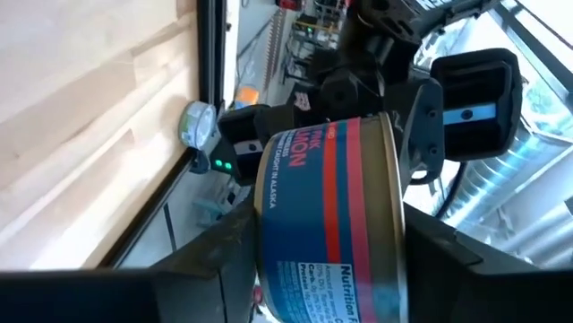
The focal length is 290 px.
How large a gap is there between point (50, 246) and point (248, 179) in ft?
0.73

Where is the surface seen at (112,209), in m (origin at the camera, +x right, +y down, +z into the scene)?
(-0.222, 0.060, 0.371)

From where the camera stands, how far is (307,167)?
0.09 metres

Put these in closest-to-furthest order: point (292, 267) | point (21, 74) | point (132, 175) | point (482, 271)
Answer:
point (482, 271)
point (292, 267)
point (21, 74)
point (132, 175)

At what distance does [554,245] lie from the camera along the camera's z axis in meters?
2.55

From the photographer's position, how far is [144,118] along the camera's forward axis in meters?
0.39

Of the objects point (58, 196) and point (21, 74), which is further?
point (58, 196)

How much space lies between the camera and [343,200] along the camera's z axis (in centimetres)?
8.3

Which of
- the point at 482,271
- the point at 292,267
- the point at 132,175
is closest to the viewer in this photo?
the point at 482,271

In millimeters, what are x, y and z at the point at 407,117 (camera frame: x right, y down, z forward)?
(64, -23, 151)

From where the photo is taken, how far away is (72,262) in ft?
1.06

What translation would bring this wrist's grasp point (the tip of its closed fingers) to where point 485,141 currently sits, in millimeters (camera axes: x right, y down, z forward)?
(110, -31, 65)

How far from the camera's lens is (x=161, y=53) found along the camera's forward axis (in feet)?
1.29

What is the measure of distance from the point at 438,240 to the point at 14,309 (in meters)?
0.08

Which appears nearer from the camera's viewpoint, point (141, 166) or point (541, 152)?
point (141, 166)

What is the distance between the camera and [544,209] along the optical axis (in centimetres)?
268.6

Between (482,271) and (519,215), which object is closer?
(482,271)

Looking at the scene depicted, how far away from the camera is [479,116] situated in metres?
0.17

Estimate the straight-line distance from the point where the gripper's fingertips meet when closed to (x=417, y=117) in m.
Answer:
0.09

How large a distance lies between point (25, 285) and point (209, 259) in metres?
0.03

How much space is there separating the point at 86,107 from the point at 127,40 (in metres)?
0.09

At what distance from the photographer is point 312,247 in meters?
0.08

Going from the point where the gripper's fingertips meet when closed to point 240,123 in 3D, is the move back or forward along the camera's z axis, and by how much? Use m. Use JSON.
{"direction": "forward", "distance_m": 0.107}

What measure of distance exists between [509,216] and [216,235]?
12.299 ft

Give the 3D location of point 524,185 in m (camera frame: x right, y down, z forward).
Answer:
(2.481, 0.238, 2.995)

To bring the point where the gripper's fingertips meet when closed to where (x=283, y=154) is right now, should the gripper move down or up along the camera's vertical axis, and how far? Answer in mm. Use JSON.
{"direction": "up", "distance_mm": 21}

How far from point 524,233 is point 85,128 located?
3629mm
